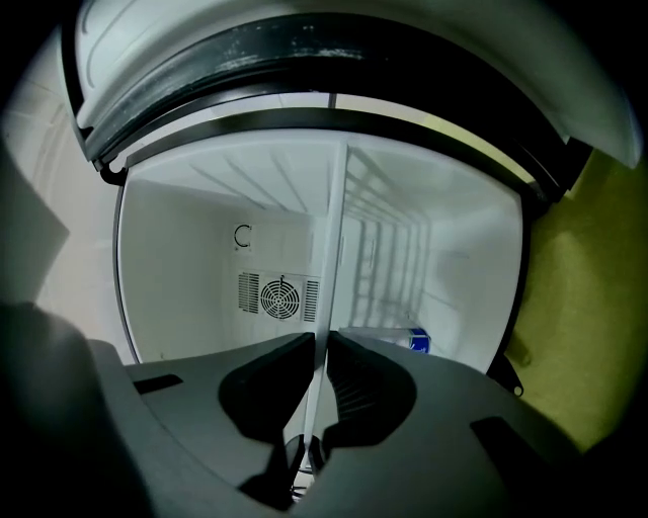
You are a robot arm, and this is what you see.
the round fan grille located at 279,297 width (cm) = 8
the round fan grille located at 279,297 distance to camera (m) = 0.29
